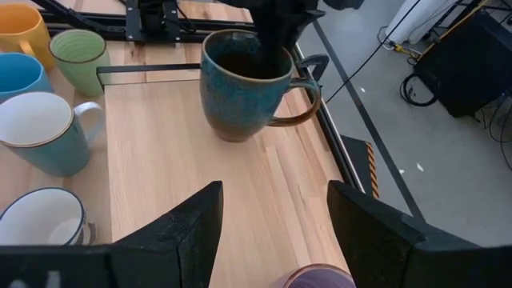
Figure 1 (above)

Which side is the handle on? left
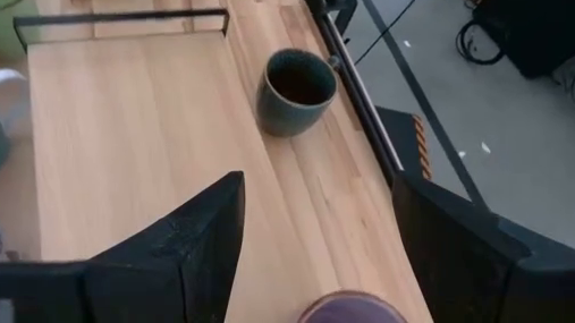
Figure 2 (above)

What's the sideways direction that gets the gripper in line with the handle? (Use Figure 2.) left
